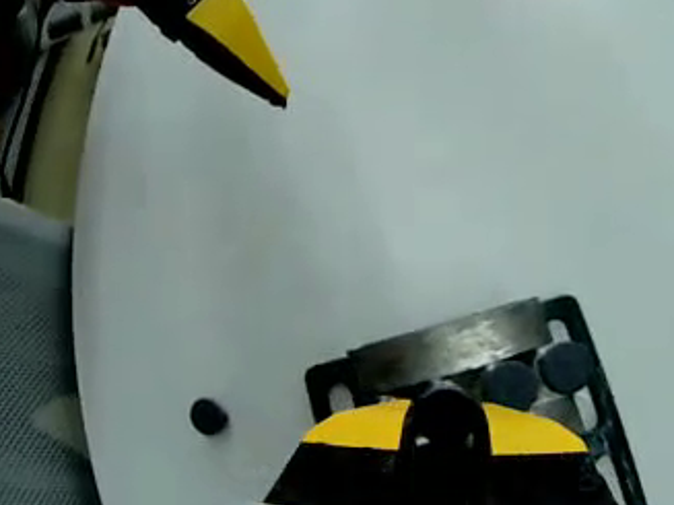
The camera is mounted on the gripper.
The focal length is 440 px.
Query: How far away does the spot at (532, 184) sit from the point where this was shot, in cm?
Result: 22.1
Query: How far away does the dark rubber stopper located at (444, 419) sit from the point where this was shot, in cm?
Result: 11.5
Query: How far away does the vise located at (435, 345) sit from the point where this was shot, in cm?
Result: 16.2
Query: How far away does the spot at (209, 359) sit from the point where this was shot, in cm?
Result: 22.5
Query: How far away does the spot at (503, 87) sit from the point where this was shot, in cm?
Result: 24.7
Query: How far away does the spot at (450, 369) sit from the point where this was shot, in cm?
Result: 15.7
